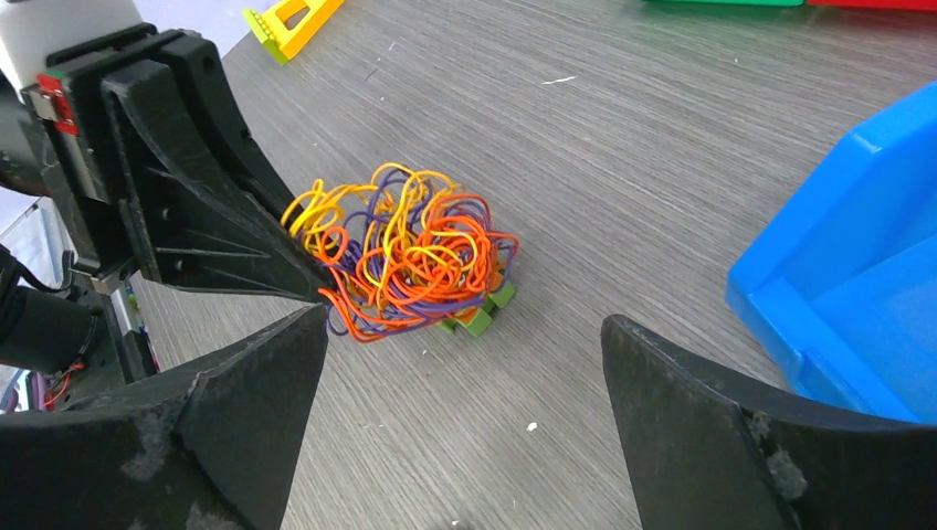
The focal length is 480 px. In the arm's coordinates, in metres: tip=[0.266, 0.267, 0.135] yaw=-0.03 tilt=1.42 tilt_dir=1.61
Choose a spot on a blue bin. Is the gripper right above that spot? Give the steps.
Blue bin: at (831, 295)
Where the gripper would land: (554, 409)
Gap right in the image ≈ 0.134 m
Gap up in the image ≈ 0.038 m
Image right, in the arm's axes = (cos(yaw), sin(yaw)) = (cos(-0.03), sin(-0.03)) = (1.000, -0.030)
Image up, in the arm's axes = (-sin(yaw), cos(yaw)) = (0.030, 1.000)
Move = gap right * image right + gap up * image up = 0.134 * (1.000, -0.030) + 0.038 * (0.030, 1.000) = (0.135, 0.034) m
Goal = tip + move = (0.266, 0.267) + (0.135, 0.034) = (0.401, 0.301) m
Distance to move = sqrt(0.135^2 + 0.034^2) = 0.139 m
Lined up (within 0.02 m)? 0.139 >= 0.02, so no
